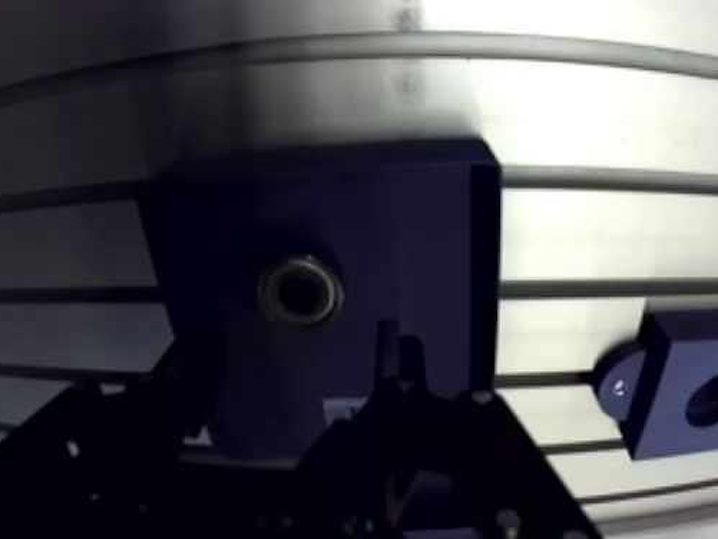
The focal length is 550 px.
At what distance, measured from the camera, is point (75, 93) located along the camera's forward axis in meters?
0.195

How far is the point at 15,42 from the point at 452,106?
0.600 ft

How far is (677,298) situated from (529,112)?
11.4 centimetres

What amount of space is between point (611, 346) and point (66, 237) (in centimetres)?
25.6

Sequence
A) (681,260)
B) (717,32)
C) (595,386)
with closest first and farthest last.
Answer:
(717,32), (681,260), (595,386)

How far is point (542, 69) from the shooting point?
0.593 ft

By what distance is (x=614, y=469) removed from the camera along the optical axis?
27.5 cm

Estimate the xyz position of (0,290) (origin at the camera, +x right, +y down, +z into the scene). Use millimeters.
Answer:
(-192, 10, 247)

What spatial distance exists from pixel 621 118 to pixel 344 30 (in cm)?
10.8

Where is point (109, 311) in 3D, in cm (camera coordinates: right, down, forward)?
(-12.0, 1.9, 24.4)

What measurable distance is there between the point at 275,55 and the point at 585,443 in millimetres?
245

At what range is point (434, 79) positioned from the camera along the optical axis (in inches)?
7.33

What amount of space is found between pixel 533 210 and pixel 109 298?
0.639 feet

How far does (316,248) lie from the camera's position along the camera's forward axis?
0.215 meters

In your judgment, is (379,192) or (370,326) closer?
(379,192)

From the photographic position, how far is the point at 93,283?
9.30 inches

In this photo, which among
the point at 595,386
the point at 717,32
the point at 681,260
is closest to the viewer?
the point at 717,32

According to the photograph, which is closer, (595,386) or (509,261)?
(509,261)

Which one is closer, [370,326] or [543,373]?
[370,326]

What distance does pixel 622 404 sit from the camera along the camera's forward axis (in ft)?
0.783

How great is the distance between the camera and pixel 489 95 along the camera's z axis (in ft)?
0.614

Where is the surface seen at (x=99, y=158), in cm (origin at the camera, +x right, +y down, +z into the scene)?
(-10.8, -4.6, 20.7)

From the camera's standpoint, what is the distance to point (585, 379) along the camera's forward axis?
249 millimetres
